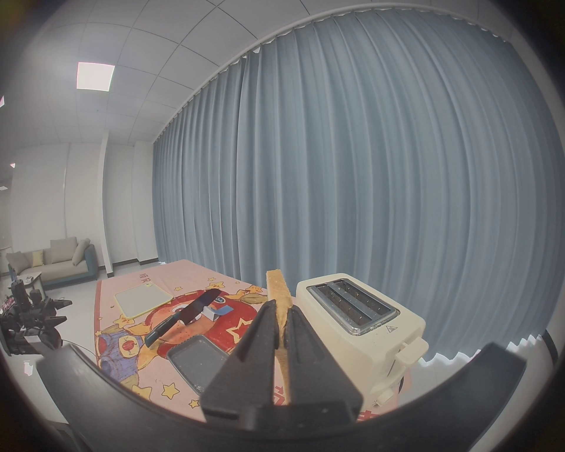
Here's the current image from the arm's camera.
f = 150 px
**Question:** What's the range from the camera to the spot at x=271, y=129 (mm)? Digits only.
**Answer:** 1084

**Question:** Looking at this photo, what's the depth of the spot at x=275, y=99 (mm)? Digits only.
**Answer:** 975

**Question:** Could you estimate how far the spot at x=280, y=178 is from the camera (mm)? Digits only.
**Answer:** 1035

**Question:** From this vantage point, how far off is the spot at x=159, y=141 (mm)? Digits only.
**Answer:** 2471

**Question:** Tell me which of the spot at x=310, y=176 and the spot at x=252, y=134 is more distant from the lens.
**Answer:** spot at x=252, y=134

**Question:** If I'm looking through this camera, how far away is the spot at x=374, y=178 (mm)? Digits only.
**Answer:** 733

**Question:** Q: distance between the spot at x=374, y=178 and the spot at x=159, y=141 (mm)? Digits only.
**Answer:** 3916

